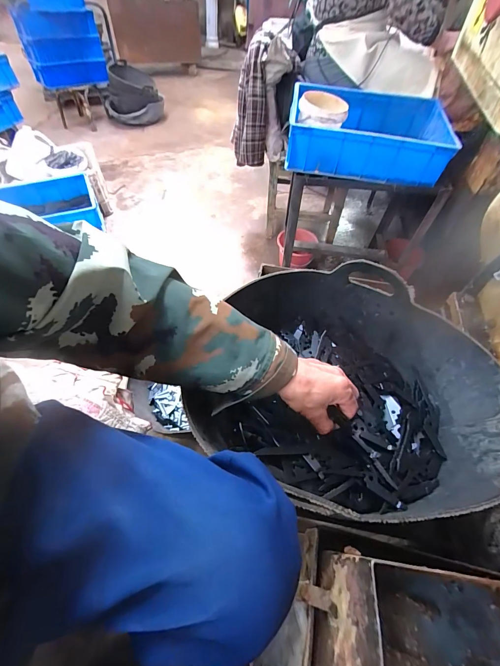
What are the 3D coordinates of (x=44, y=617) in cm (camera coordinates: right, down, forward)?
(-15.4, 21.3, 22.8)

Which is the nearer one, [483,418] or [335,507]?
[335,507]

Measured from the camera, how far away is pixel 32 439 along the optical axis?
0.299 m

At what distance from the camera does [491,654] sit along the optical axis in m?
0.338

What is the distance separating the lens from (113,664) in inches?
19.48

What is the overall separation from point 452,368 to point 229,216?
6.364 ft

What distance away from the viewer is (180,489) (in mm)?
233

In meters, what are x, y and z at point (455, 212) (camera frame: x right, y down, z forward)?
(0.898, -0.528, 1.329)

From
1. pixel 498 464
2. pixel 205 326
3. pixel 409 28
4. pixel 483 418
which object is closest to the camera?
pixel 205 326

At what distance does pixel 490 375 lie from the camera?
1.426 feet

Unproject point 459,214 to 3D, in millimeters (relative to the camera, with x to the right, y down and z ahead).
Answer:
(909, -514, 1316)

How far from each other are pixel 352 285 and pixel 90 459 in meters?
0.456

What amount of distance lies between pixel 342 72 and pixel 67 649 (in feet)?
5.870

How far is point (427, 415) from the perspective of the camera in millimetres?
485

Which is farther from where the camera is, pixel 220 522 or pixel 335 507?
pixel 335 507

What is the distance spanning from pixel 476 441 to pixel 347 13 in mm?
1456

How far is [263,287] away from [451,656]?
51.5 centimetres

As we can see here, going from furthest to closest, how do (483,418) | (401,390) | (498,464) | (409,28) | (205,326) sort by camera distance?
(409,28), (401,390), (483,418), (498,464), (205,326)

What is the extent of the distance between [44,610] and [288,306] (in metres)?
0.475

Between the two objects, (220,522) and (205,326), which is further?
(205,326)

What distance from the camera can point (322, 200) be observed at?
2170mm

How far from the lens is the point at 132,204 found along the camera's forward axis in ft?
7.303

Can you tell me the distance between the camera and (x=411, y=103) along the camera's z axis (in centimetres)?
107.2
